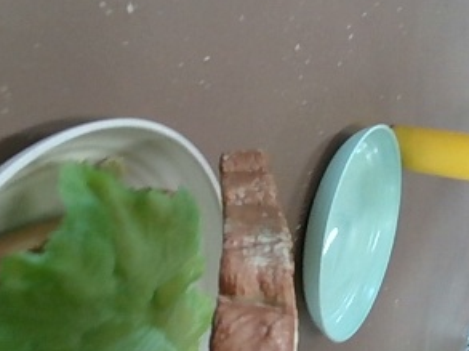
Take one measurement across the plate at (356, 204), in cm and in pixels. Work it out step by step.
Physical span ≈ 18.7 cm
Opposite edges: (325, 333), (377, 125)
Apparent span = sqrt((377 - 325)^2 + (333 - 125)^2) = 214 px
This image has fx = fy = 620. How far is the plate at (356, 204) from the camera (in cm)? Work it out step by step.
Distance from the camera = focal length * physical span / apparent span = 620 * 18.7 / 214 = 54.2 cm
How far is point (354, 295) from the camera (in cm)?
60.4
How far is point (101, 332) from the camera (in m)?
0.249
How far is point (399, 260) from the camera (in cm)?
80.8
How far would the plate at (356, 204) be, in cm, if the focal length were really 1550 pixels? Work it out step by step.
Distance from the camera = focal length * physical span / apparent span = 1550 * 18.7 / 214 = 135.4 cm
